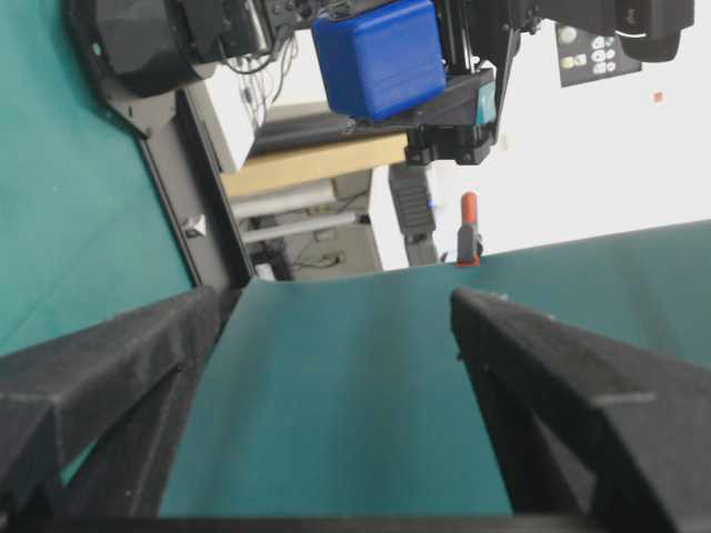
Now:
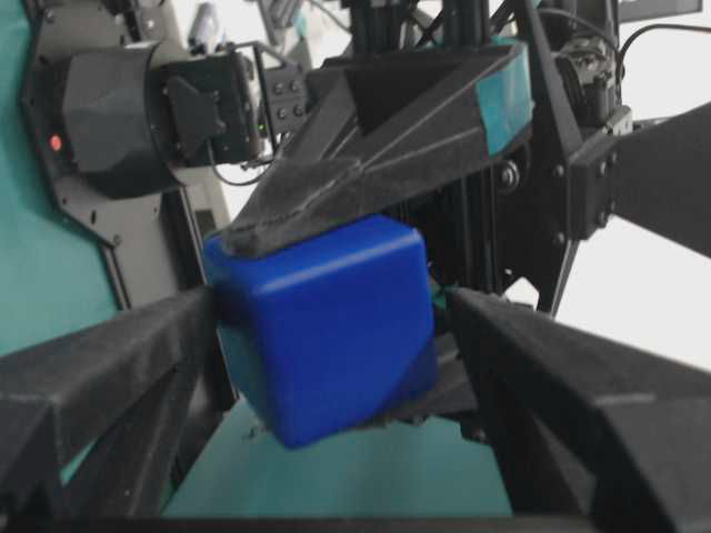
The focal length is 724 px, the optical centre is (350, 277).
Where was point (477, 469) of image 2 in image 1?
hidden
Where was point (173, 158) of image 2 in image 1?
[191, 55]
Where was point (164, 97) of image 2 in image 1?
[178, 3]
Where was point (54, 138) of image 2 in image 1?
[95, 44]
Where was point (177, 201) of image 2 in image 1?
[185, 106]
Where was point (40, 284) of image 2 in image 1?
[98, 167]
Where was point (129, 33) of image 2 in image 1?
out of view
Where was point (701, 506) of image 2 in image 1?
on the gripper
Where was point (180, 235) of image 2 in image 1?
[191, 134]
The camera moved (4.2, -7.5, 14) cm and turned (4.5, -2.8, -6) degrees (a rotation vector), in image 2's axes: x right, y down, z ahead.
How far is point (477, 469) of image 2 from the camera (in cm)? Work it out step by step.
In image 1: hidden, so can't triangulate
Depth ≈ 68.8 cm
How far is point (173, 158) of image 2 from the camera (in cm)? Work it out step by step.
In image 1: (191, 55)
Lens distortion: small
Without the rotation = (191, 55) rotated by (-4.5, 2.8, 6) degrees = (251, 104)
Parallax in x = 251 - 173 = 78 px
Pixels from centre = 251 - 350 = -99 px
Depth = (focal length * move right - pixels from centre * move ahead) / parallax = (724 * 4.2 - (-99) * 14) / 78 = (3040.8 - (-1386)) / 78 = 4426.8 / 78 = 56.8 cm
